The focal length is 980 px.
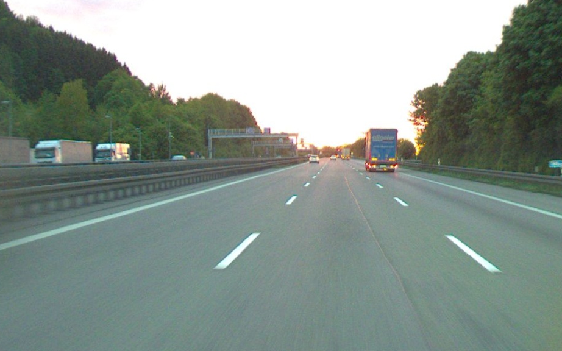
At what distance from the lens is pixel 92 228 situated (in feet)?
67.4

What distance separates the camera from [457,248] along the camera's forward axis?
16683 mm

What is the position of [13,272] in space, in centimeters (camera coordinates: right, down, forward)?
(-345, 119, 1311)

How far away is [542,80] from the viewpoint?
60302 millimetres

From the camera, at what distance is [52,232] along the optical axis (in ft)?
64.0

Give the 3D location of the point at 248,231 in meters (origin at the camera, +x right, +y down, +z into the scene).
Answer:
(-0.65, 1.09, 20.02)

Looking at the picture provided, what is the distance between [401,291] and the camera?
1130cm

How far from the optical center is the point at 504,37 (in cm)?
6305

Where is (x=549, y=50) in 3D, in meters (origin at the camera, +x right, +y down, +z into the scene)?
(16.55, -7.37, 59.56)

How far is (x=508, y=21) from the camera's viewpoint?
66.6m

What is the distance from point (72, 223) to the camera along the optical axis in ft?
71.2

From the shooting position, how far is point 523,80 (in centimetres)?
6667
